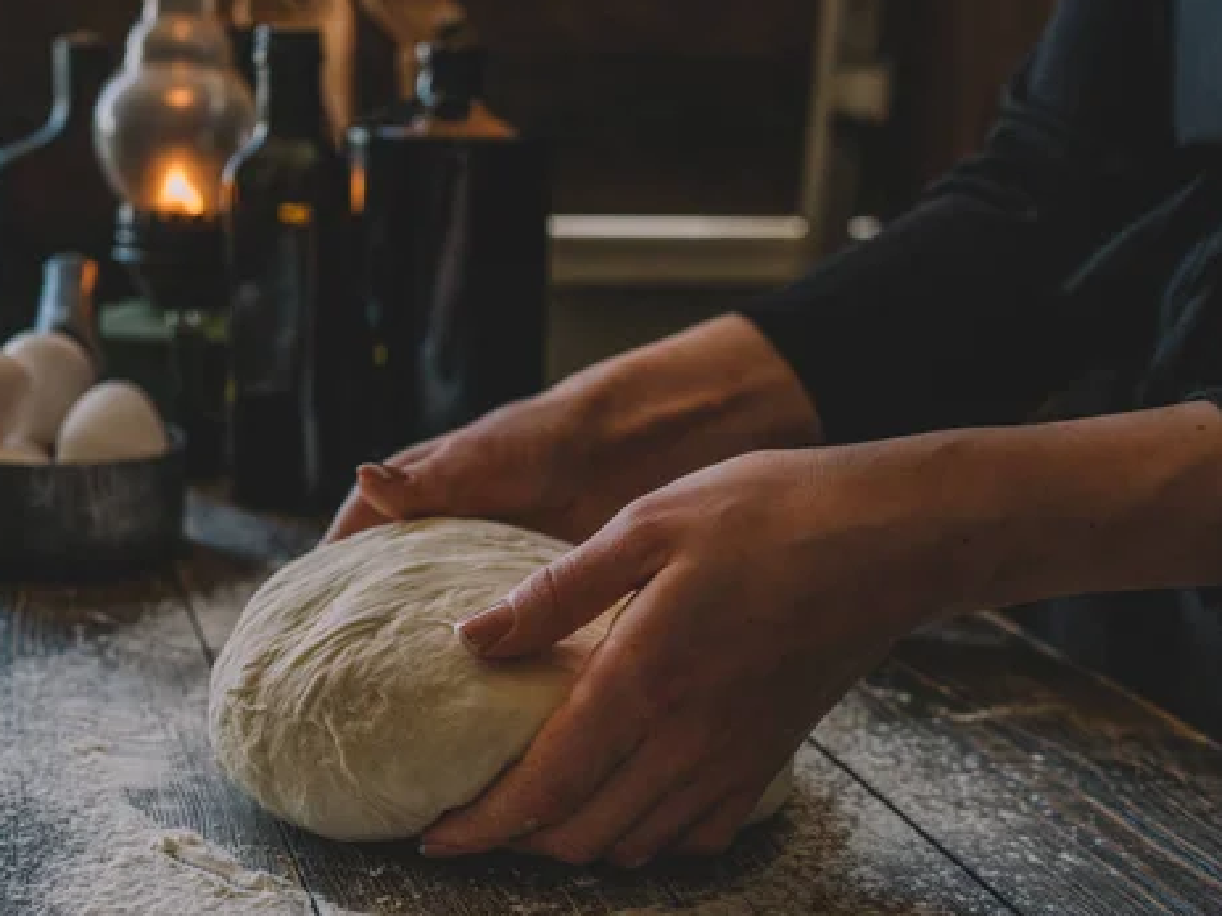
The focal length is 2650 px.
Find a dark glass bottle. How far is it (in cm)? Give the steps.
Location: (294, 291)
Edges: (283, 32), (299, 508)
Size in the image = sqrt((299 - 283)^2 + (508 - 32)^2) = 476 px
True size ≈ 22.7 cm
Depth = focal length * true size / size in the image = 2650 * 22.7 / 476 = 126.4 cm
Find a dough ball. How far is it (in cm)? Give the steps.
Location: (389, 679)
Edges: (209, 732), (605, 621)
Size in the image = sqrt((605 - 209)^2 + (732 - 621)^2) = 411 px
True size ≈ 14.1 cm
Depth = focal length * true size / size in the image = 2650 * 14.1 / 411 = 90.9 cm
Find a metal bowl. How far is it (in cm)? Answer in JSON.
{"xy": [48, 513], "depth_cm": 114.0}
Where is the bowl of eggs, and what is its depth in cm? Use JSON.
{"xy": [38, 463], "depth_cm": 113.8}
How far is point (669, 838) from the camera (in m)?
0.883
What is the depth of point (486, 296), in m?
1.235
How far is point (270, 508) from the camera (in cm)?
130.2
